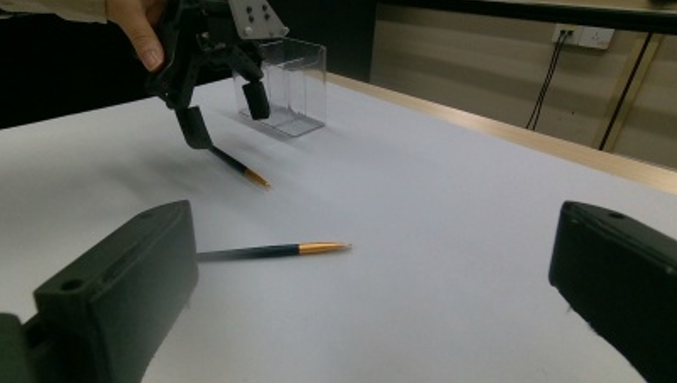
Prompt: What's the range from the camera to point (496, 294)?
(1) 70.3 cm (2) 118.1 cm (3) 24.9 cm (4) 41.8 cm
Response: 3

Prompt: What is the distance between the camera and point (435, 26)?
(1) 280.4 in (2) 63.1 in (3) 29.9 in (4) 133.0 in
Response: 2

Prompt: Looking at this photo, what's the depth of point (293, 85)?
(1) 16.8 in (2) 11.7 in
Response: 1

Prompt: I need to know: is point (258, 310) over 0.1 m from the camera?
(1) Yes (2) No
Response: 1

